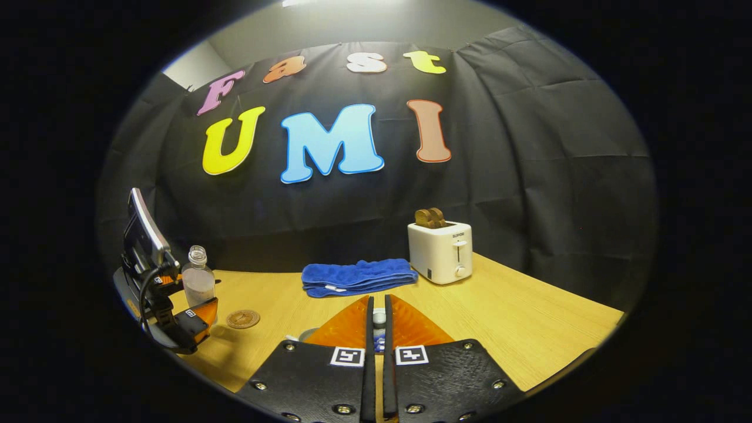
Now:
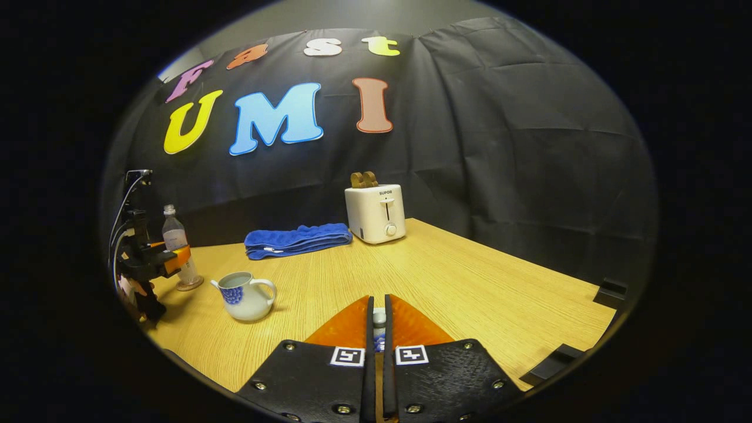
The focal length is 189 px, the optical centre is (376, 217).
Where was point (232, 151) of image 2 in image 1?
[285, 179]
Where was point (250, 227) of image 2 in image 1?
[306, 260]
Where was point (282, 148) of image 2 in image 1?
[340, 179]
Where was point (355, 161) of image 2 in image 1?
[416, 194]
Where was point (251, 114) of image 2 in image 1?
[302, 137]
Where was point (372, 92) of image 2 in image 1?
[428, 116]
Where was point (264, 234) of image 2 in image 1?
[322, 268]
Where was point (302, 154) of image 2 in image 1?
[361, 185]
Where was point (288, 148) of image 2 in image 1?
[346, 179]
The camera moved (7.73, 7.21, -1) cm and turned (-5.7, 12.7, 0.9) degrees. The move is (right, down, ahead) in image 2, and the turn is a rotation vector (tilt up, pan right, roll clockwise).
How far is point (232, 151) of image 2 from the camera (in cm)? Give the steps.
Match in image 1: (285, 179)
Lens distortion: too large to triangulate
Depth ~ 51.0 cm
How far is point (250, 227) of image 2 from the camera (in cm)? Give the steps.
Match in image 1: (306, 260)
Lens distortion: too large to triangulate
Depth ~ 59.1 cm
